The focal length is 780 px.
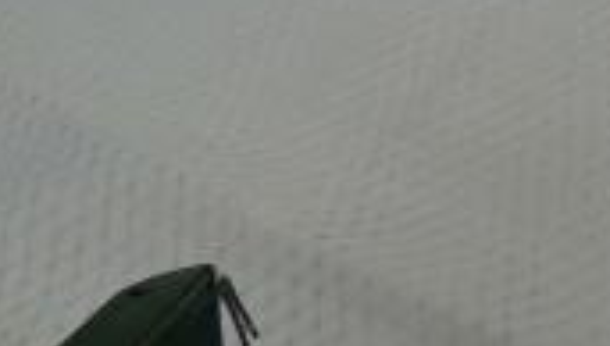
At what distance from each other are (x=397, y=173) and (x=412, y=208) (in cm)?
1.3

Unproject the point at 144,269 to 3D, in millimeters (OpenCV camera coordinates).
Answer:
(-40, 25, 206)

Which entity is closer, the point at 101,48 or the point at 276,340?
the point at 276,340

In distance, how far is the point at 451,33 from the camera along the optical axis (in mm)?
243

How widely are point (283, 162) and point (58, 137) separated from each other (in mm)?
68

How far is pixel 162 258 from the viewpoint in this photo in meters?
0.207

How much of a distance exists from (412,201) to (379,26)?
7.2 centimetres

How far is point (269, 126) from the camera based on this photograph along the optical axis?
0.760 ft

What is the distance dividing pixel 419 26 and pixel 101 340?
18.7cm

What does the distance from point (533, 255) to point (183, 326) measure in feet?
0.397

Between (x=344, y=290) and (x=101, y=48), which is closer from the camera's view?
(x=344, y=290)

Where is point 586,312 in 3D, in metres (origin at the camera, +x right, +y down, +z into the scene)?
(0.067, 0.033, 0.174)

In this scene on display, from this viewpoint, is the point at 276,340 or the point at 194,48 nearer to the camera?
the point at 276,340

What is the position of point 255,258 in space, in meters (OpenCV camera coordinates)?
(-0.012, 0.022, 0.201)

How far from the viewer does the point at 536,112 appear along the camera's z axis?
21.6cm

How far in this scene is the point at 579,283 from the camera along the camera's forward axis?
179mm

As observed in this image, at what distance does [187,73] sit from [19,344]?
0.314 ft

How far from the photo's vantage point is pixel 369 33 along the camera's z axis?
9.85 inches

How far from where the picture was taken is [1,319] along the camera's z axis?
0.673 ft

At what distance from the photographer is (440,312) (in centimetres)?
18.2

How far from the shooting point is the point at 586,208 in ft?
0.632
